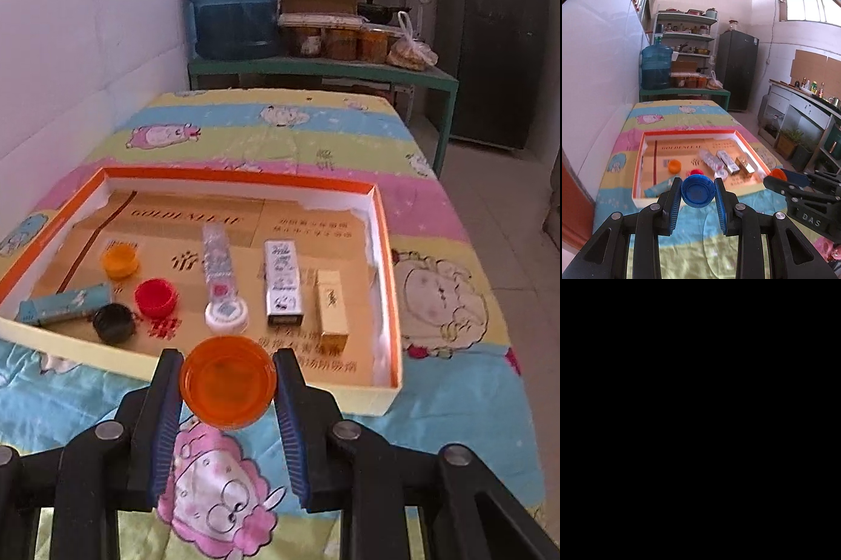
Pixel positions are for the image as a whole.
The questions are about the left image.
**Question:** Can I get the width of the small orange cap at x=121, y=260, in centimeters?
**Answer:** 3.2

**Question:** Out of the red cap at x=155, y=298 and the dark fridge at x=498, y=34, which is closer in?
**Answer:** red cap

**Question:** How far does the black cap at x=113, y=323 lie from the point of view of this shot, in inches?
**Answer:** 10.2

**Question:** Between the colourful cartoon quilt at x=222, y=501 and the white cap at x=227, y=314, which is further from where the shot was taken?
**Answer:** white cap

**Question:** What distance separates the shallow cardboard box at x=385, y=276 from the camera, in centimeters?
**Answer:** 26.4

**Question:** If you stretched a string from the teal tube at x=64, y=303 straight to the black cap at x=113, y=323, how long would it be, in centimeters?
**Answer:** 4.9

